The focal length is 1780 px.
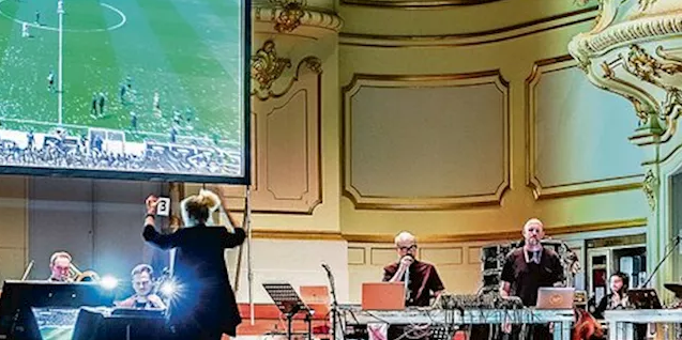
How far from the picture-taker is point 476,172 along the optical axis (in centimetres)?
1623

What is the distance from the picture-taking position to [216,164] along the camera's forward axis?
43.1 feet

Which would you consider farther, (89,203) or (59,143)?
(89,203)

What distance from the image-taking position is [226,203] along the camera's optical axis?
49.4 feet

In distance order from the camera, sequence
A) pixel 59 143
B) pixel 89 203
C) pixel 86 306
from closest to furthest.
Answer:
pixel 86 306, pixel 59 143, pixel 89 203

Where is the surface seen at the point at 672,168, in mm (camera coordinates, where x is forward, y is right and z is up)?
(14306, 2638, 11)

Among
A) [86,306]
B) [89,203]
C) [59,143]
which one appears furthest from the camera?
[89,203]

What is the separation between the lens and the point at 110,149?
1283cm

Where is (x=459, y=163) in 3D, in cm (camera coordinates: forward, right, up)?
(1629, 108, 6)

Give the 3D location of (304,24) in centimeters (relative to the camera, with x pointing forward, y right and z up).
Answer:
(1539, -32, 126)

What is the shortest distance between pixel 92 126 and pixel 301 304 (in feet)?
9.39

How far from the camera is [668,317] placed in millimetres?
9591

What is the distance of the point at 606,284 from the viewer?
49.0 feet

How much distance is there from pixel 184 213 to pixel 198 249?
22 cm

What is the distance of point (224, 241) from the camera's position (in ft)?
27.5

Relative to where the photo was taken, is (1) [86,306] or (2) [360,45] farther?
(2) [360,45]

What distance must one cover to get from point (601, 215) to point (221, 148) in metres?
3.67

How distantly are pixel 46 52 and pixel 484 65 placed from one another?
192 inches

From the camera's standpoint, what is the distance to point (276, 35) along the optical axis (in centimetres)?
1557

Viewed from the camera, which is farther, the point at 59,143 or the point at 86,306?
the point at 59,143

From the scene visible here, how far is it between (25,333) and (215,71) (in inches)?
182

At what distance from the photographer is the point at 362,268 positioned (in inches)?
633

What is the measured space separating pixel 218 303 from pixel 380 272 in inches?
309
